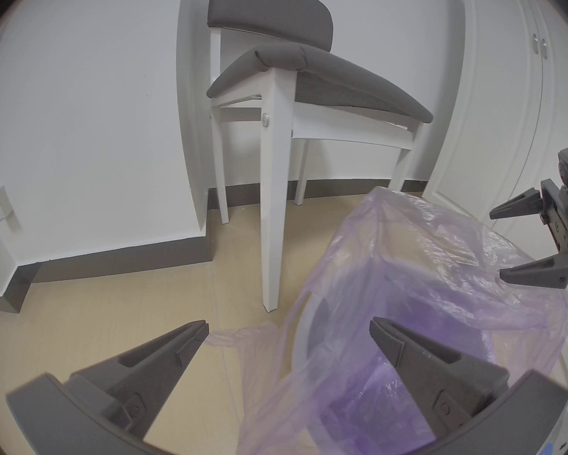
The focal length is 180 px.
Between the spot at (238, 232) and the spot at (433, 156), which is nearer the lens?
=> spot at (238, 232)
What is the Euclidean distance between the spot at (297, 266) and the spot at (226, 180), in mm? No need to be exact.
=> 421
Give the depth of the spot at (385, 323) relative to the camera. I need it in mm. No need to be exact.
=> 78
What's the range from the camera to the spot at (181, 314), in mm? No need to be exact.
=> 343
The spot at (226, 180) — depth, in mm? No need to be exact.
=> 648
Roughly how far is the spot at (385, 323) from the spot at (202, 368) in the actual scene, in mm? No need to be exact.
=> 357
